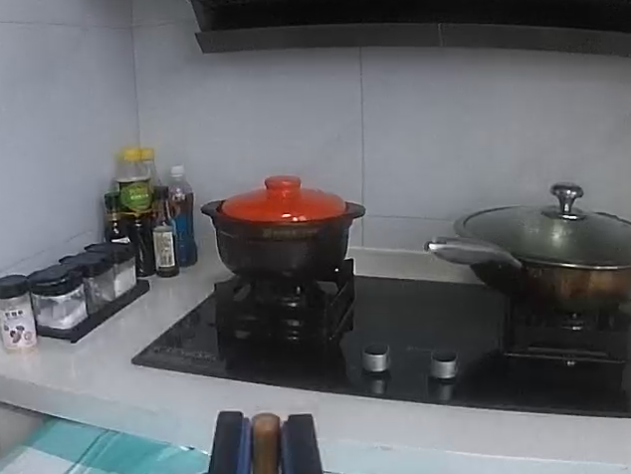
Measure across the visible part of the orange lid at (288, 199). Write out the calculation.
Actual size: about 17.6 cm
Endpoints: (227, 199), (343, 199)
Size in pixels = 343 - 227 = 116 px
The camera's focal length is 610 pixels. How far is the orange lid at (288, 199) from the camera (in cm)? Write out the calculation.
Distance = focal length * actual size / size in pixels = 610 * 17.6 / 116 = 92.6 cm
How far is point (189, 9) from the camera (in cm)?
114.5
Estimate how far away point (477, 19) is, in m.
0.895
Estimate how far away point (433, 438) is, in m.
0.624
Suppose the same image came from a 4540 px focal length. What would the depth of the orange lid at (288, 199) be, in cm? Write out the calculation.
Distance = focal length * actual size / size in pixels = 4540 * 17.6 / 116 = 688.8 cm
